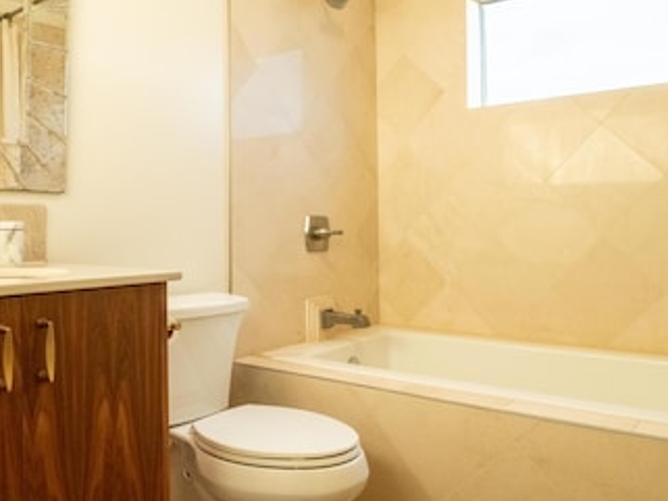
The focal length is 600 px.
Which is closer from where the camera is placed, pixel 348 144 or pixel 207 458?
pixel 207 458

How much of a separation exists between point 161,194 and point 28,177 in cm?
44

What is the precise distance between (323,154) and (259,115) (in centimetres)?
39

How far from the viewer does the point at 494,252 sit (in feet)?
8.18

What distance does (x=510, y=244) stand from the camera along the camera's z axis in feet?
8.05

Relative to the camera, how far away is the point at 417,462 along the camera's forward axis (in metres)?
1.74

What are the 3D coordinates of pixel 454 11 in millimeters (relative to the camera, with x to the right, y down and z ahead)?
(510, -1031, 2538)

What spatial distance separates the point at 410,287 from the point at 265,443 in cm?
139

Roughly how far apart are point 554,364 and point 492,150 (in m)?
0.86

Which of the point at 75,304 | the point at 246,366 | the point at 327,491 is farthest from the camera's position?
the point at 246,366

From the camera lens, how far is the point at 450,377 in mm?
2492

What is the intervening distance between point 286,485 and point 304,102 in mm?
1488

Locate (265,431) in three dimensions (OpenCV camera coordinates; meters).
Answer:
(-0.18, 0.46, 1.55)

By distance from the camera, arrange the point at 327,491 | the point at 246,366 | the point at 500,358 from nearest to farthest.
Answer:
the point at 327,491
the point at 246,366
the point at 500,358

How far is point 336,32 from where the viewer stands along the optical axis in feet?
8.30

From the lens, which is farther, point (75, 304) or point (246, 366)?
point (246, 366)

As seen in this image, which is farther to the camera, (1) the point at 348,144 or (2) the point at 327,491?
(1) the point at 348,144

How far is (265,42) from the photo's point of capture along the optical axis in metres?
2.18

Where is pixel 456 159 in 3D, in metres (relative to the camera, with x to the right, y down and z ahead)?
(0.51, -0.40, 2.56)

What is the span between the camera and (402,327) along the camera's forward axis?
273 centimetres

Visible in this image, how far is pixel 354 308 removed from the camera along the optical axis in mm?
2634

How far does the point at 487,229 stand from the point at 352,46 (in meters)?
1.00

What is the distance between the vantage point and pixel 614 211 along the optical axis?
2.24 m
